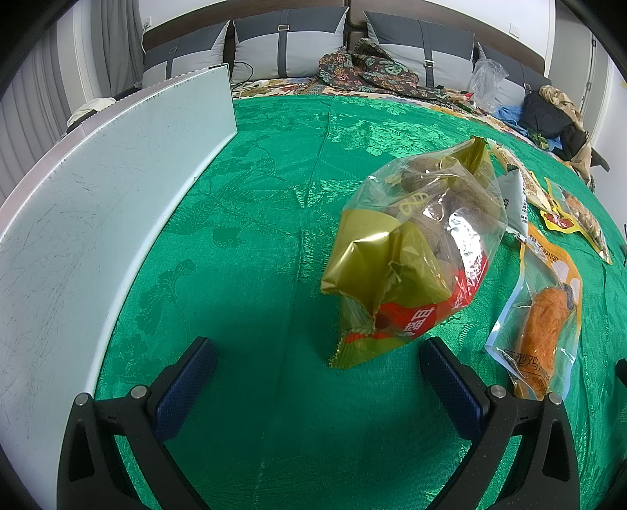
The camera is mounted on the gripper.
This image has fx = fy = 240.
Prompt: Could you check if the surface at (464, 250) is closer to the camera than 4.6 cm?
[A] No
[B] Yes
Response: A

Prompt: Report the depth value at the surface at (323, 107).
[A] 73.1 cm
[B] 21.2 cm
[C] 48.4 cm
[D] 32.1 cm
Response: D

Prompt: Between the surface at (193, 226) and the surface at (173, 274), which is further from where the shot was taken?
[A] the surface at (193, 226)
[B] the surface at (173, 274)
Response: A

Prompt: Any idea how far the surface at (173, 274) is from the surface at (323, 107)?
[A] 20.0 cm
[B] 33.6 cm
Response: B

Prompt: Can you tell how far the surface at (385, 223) is from the camera?
[A] 13.6 cm
[B] 6.6 cm
[C] 28.2 cm
Response: B

Prompt: Work out how far the surface at (253, 226) is from the camera's viewpoint.
[A] 8.6 cm
[B] 16.0 cm
Response: B

